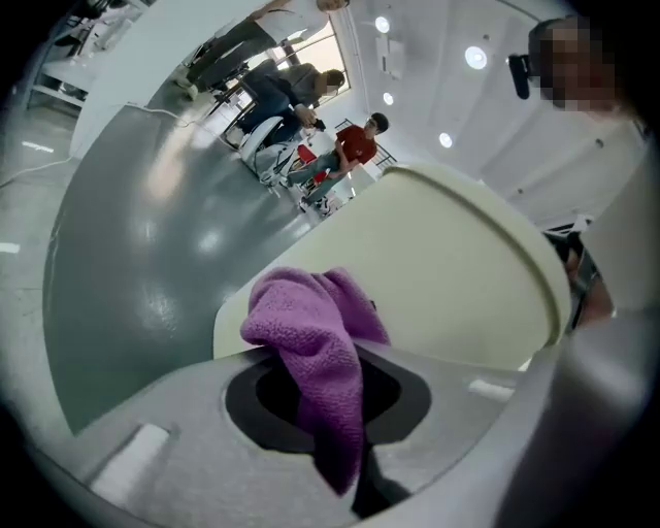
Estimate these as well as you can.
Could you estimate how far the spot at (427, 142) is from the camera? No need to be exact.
Somewhere near 187 in.
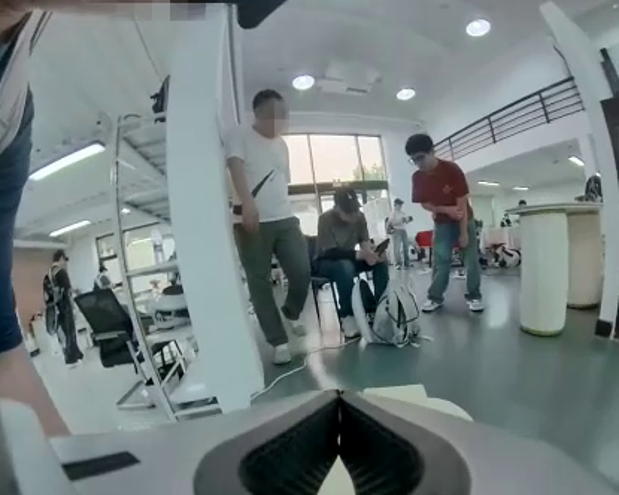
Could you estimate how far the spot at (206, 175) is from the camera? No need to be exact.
Somewhere near 41 in.
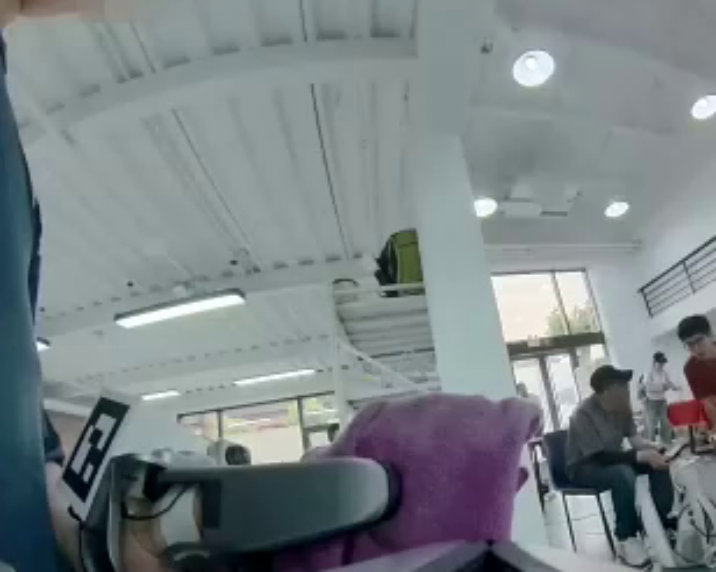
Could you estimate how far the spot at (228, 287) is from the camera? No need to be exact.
Somewhere near 133 in.
